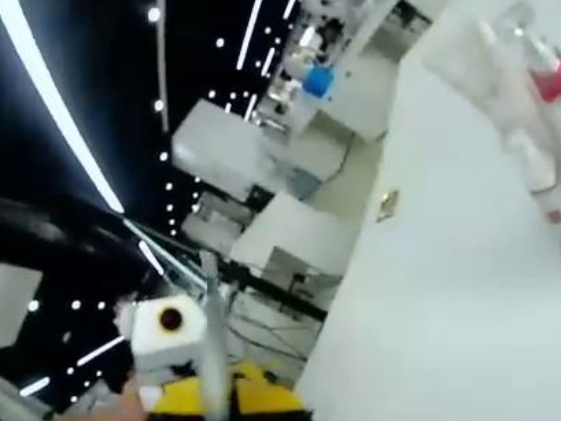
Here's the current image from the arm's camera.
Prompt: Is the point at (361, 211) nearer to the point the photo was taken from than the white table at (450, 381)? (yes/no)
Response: No.

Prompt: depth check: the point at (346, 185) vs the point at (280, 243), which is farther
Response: The point at (346, 185).

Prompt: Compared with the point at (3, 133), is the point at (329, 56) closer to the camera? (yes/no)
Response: No.

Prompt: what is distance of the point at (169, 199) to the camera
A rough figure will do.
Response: 5.6 meters.

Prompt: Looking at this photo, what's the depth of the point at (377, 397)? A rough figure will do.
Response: 0.3 meters.

